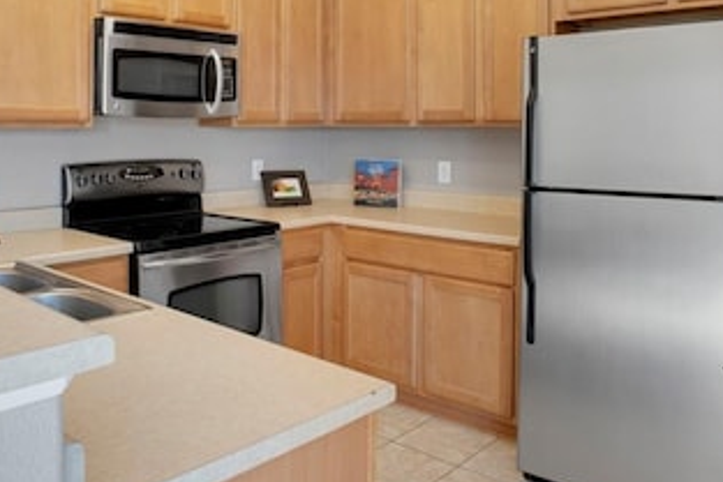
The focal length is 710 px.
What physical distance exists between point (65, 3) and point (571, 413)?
241 cm

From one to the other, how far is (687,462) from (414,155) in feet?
6.55

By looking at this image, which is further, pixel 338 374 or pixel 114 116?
pixel 114 116

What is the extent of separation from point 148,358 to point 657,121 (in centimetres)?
178

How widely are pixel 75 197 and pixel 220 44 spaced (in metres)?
0.95

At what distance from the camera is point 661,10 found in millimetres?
2746

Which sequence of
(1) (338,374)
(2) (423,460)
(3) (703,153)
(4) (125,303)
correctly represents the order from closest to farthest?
(1) (338,374) < (4) (125,303) < (3) (703,153) < (2) (423,460)

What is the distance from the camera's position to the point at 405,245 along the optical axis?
10.6 ft

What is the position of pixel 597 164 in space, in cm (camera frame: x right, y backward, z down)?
(79, -243, -27)

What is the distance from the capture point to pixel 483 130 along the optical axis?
3.57 metres

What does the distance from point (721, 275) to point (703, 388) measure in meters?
0.36

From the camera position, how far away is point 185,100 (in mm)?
3053

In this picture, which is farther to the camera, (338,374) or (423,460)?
(423,460)

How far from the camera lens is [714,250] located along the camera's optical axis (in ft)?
7.34

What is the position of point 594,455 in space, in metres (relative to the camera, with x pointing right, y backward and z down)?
(0.78, -2.57, 0.71)

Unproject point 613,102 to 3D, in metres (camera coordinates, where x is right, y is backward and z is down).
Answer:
(0.83, -2.38, -0.47)

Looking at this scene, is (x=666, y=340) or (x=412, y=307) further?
(x=412, y=307)

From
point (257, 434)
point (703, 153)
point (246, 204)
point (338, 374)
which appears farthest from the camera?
point (246, 204)

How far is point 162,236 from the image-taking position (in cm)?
272

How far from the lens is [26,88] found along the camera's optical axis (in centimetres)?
253

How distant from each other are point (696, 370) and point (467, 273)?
967mm

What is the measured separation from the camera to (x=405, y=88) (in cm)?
344

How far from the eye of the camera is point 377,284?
335 centimetres
